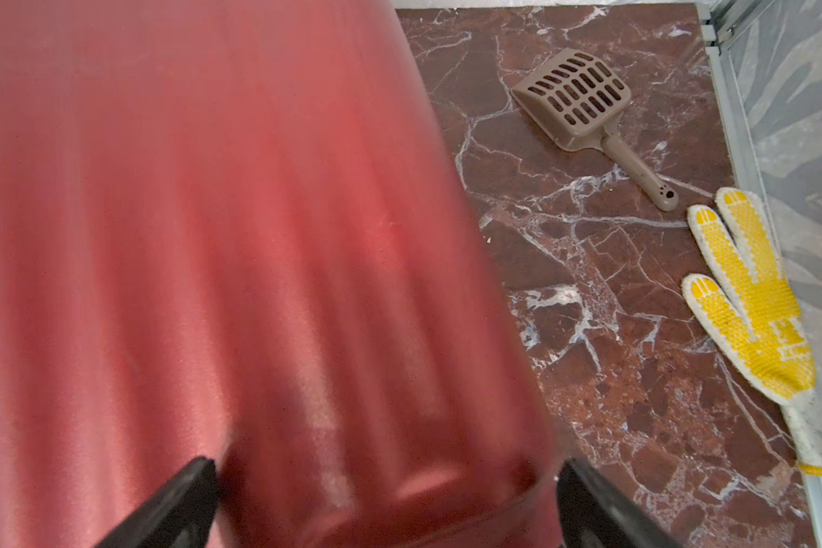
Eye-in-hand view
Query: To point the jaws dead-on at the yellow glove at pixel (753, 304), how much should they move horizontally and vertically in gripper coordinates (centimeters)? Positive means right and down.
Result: +32.8, +8.6
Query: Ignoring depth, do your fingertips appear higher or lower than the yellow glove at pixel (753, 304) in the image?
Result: lower
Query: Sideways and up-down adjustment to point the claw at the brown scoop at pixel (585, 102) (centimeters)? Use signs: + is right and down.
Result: +19.9, -6.2
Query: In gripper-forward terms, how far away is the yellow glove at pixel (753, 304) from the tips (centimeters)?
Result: 21.7
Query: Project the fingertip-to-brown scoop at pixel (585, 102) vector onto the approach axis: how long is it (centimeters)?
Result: 33.6
